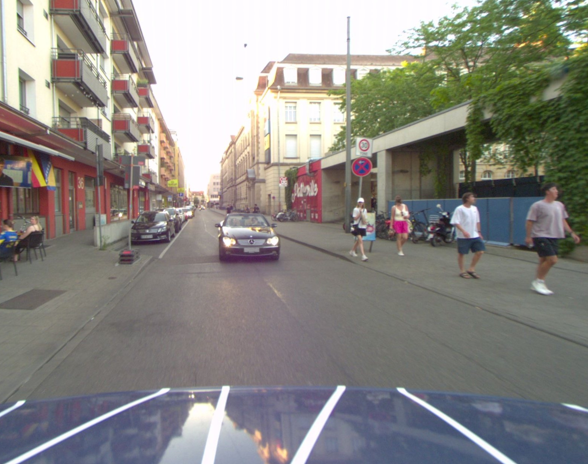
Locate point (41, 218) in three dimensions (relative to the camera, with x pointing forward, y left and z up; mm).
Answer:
(11856, 10069, 489)

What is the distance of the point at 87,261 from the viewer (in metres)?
9.21

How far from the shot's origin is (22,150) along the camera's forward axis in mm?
7930

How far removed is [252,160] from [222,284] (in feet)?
169

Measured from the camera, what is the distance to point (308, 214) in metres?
30.7

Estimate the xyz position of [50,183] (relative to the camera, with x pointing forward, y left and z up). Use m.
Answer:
(11.33, 9.26, 1.82)

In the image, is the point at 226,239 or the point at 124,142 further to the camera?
the point at 124,142

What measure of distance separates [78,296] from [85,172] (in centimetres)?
1308

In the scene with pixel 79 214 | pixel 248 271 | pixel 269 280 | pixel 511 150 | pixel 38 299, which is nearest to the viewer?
pixel 38 299

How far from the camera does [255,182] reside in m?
52.8

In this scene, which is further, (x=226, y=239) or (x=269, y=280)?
(x=226, y=239)

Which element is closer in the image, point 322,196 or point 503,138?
point 503,138

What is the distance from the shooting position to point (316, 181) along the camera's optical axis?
28.4 m

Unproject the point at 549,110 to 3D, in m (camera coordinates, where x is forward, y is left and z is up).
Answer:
(12.43, -7.78, 3.87)

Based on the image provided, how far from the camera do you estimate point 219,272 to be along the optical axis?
8.71 meters

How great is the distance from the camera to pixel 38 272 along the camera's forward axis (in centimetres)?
753

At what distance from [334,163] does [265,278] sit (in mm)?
17884

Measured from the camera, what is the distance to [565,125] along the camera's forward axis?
32.5 ft

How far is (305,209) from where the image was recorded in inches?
1230

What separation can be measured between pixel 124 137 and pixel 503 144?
72.7ft

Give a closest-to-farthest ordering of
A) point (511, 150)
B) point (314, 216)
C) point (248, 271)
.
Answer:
point (248, 271) → point (511, 150) → point (314, 216)

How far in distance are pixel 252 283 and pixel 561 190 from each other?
8.32 metres

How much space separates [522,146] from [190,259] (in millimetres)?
10289
